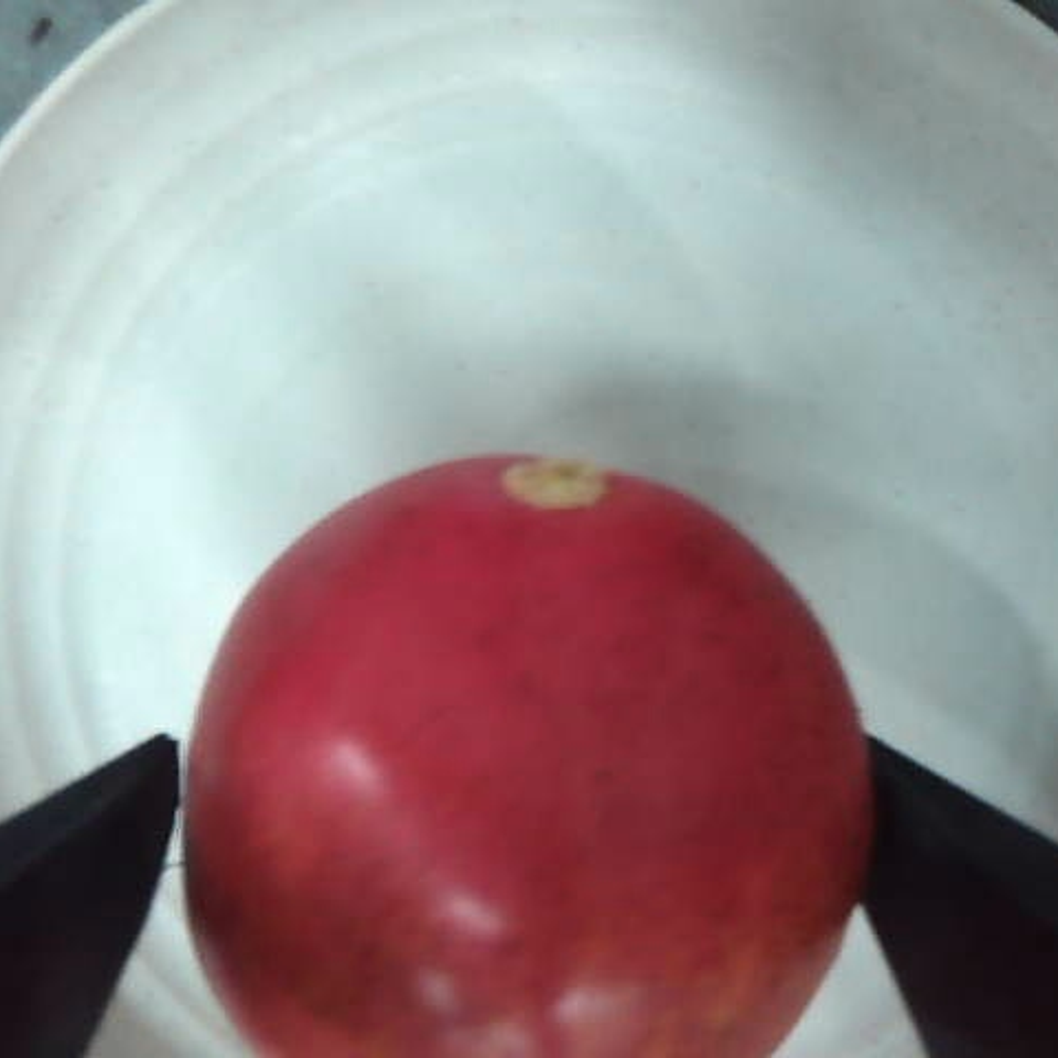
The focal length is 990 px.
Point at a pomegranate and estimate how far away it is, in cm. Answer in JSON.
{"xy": [523, 772], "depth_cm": 8.1}
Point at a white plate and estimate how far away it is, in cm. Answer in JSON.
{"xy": [228, 265], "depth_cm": 15.2}
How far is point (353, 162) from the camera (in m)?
0.150
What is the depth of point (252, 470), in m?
0.158
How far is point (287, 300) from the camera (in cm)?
15.5
